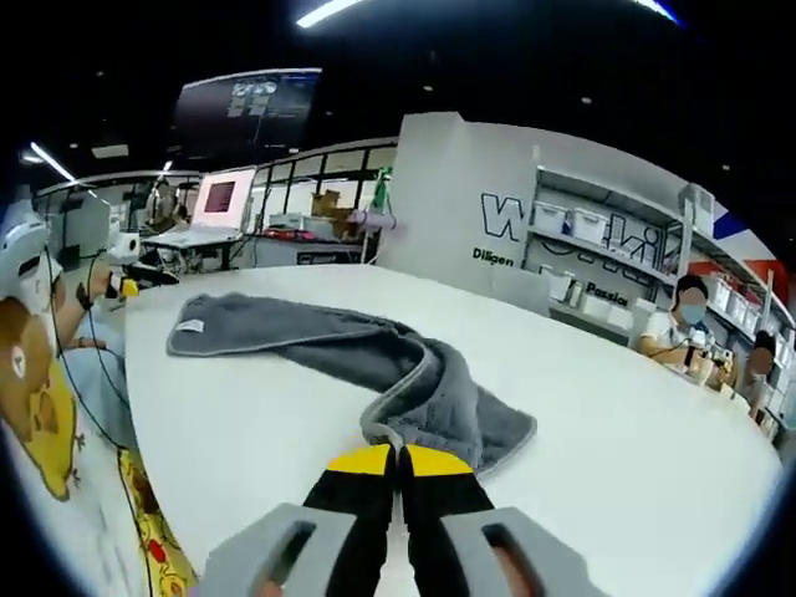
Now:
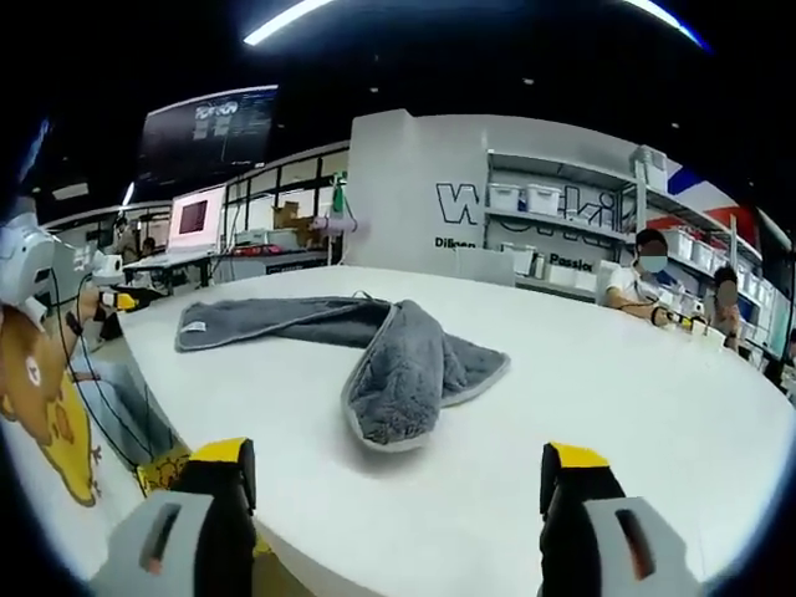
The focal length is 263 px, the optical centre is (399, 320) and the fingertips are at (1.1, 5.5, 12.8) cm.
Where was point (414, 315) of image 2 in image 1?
[451, 366]
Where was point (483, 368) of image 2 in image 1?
[504, 438]
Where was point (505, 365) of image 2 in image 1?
[531, 434]
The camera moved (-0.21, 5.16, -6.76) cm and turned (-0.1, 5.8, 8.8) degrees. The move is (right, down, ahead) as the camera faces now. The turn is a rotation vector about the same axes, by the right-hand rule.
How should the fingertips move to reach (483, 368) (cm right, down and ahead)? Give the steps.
In image 1: (504, 438)
Lens distortion: too large to triangulate
Depth ≈ 33.1 cm
Right of the camera ≈ 11.0 cm
Down from the camera ≈ 6.3 cm
From the fingertips = (right, down, depth) − fingertips = (11.0, 6.3, 33.1) − (1.1, 5.5, 12.8) = (9.9, 0.8, 20.3) cm
Between the fingers? no
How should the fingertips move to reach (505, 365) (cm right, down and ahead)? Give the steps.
In image 1: (531, 434)
Lens distortion: too large to triangulate
Depth ≈ 34.3 cm
Right of the camera ≈ 14.8 cm
Down from the camera ≈ 6.2 cm
From the fingertips = (right, down, depth) − fingertips = (14.8, 6.2, 34.3) − (1.1, 5.5, 12.8) = (13.7, 0.7, 21.5) cm
Between the fingers? no
